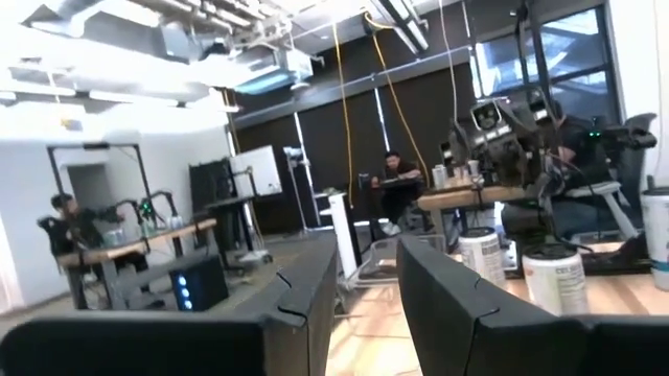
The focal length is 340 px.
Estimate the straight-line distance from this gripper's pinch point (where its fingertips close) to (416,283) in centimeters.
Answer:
2.6

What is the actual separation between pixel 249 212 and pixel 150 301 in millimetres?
1895

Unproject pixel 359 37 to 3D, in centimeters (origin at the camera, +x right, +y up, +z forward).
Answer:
(28.4, 205.0, 447.9)

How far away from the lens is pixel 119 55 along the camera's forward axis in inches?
135.35

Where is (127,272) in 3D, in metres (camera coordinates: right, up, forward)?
(-2.046, -0.785, 3.260)

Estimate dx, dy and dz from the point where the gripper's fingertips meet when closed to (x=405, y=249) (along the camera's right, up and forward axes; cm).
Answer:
(0.9, 0.3, -1.5)

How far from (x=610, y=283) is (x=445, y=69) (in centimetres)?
391.0

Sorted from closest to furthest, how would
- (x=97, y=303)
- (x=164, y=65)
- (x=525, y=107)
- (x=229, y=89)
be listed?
(x=525, y=107)
(x=97, y=303)
(x=164, y=65)
(x=229, y=89)

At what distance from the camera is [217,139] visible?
17.325 ft

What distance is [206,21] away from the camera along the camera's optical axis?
11.157 ft

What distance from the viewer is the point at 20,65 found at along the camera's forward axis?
3326mm

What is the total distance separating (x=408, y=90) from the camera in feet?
13.888

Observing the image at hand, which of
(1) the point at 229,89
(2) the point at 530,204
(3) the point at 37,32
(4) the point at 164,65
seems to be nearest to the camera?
(2) the point at 530,204

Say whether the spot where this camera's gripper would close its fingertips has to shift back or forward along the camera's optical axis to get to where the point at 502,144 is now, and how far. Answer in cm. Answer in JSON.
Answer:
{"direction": "forward", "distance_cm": 44.1}

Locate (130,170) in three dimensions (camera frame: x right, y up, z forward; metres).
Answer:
(-2.674, 0.265, 4.331)

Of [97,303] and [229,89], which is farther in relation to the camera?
[229,89]

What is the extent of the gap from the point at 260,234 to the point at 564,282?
517.4 cm

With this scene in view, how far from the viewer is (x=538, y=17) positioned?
361.9cm

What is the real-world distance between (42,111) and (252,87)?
8.369 feet

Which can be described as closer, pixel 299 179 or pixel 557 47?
pixel 557 47

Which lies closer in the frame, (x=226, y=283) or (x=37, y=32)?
(x=37, y=32)

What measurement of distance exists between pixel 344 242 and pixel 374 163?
185.9 centimetres

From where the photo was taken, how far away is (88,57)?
337.6cm

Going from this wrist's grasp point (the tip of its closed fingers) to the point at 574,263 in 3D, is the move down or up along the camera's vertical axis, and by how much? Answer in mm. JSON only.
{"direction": "down", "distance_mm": 58}

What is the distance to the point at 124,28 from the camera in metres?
3.312

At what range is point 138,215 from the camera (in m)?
3.415

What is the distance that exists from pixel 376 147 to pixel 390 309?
12.883 feet
